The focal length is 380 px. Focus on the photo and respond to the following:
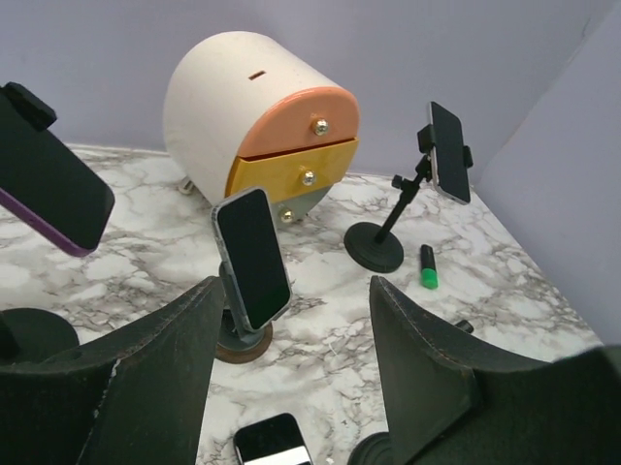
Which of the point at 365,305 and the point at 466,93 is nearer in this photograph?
the point at 365,305

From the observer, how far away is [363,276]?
0.63 metres

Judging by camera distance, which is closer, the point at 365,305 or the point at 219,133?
the point at 219,133

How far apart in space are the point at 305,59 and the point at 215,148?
277mm

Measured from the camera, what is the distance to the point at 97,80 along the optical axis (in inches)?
22.17

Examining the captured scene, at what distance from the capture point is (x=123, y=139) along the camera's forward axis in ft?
2.11

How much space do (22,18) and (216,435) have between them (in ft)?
1.85

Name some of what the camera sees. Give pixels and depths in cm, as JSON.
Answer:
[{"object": "flat phone", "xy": [274, 444], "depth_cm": 38.9}, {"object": "green marker", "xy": [427, 266], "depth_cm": 67.7}]

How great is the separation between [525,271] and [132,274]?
2.479ft

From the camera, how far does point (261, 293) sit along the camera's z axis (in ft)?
1.36

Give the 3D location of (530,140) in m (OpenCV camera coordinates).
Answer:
(0.512, -0.228, 0.892)

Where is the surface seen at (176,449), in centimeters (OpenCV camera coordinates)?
(-3.5, 5.4, 9.6)

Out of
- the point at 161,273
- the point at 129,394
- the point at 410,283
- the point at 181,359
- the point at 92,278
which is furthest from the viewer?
the point at 410,283

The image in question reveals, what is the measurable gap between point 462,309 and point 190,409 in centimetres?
62.0

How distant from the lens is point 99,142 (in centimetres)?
63.6

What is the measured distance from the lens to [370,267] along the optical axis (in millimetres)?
641

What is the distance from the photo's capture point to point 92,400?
6.0cm

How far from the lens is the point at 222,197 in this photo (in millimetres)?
476
